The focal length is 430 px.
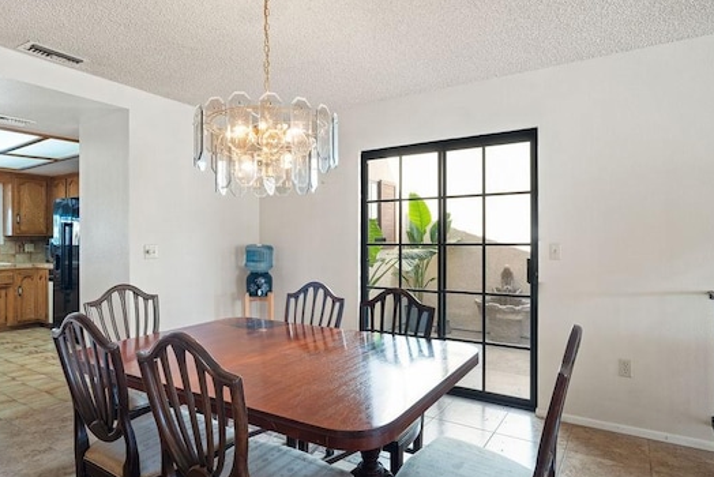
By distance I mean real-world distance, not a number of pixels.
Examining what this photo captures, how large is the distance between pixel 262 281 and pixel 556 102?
302 centimetres

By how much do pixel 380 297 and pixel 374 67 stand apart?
1678 mm

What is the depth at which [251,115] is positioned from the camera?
205 cm

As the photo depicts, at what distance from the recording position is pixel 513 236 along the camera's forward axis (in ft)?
10.9

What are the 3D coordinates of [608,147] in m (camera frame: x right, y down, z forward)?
(1.71, -0.62, 2.92)

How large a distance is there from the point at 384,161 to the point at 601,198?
180 cm

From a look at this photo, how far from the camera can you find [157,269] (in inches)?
148

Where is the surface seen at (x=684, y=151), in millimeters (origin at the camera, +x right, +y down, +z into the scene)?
(2049, -541, 2683)

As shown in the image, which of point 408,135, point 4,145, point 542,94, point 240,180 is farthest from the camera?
point 4,145

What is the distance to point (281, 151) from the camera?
2.13m

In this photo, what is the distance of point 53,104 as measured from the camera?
3370 millimetres

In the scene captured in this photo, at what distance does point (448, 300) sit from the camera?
3.58 meters

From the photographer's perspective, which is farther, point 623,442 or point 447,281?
point 447,281

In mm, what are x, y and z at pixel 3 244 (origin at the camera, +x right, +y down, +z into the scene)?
(-5384, 94, 6489)

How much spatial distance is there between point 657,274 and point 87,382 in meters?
3.18

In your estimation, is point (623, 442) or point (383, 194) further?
point (383, 194)

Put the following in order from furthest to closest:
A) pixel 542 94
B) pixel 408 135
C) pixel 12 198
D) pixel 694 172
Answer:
pixel 12 198 > pixel 408 135 > pixel 542 94 > pixel 694 172

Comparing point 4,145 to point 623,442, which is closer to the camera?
point 623,442

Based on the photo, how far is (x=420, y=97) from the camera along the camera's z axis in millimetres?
3676

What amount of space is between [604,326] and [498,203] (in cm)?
115

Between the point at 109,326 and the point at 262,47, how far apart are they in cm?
270

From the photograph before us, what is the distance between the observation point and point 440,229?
362 cm

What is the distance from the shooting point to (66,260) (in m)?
5.58
